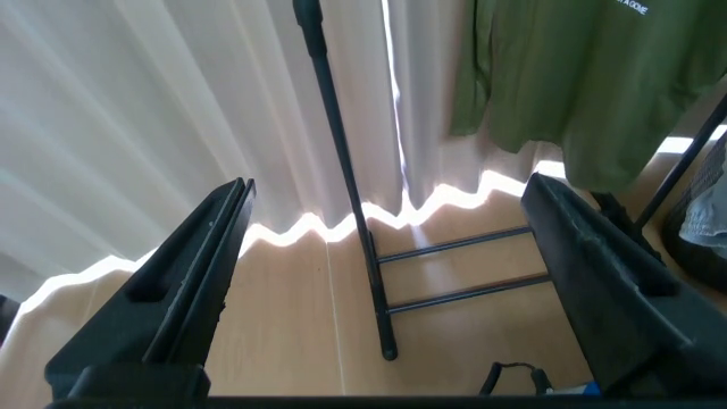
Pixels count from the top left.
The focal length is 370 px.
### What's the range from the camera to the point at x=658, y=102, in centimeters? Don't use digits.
fifty-three centimetres

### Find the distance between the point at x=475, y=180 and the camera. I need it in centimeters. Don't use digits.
one hundred fourteen centimetres

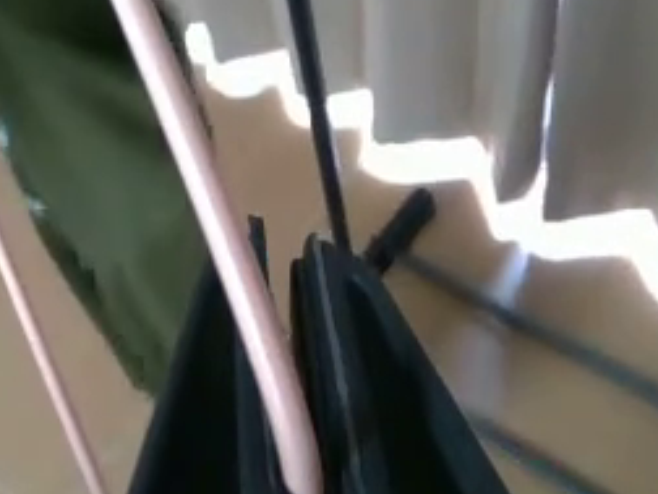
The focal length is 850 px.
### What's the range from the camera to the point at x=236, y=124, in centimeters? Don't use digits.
one hundred thirty-four centimetres

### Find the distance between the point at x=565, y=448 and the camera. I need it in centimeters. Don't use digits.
one hundred ten centimetres

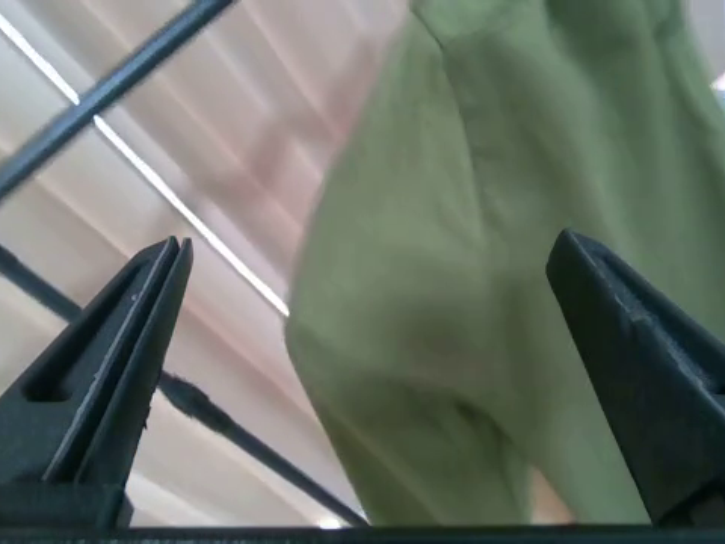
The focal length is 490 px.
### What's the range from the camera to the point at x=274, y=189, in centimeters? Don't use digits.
seventy-eight centimetres

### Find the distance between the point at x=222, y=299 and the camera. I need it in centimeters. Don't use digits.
eighty-one centimetres

